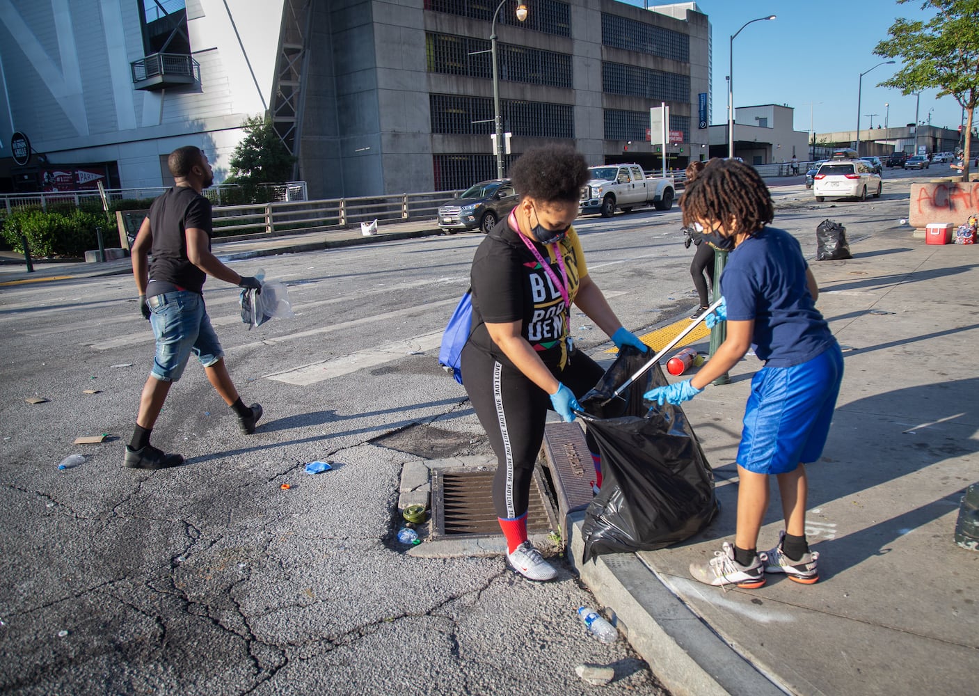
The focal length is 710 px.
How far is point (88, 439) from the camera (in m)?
5.023
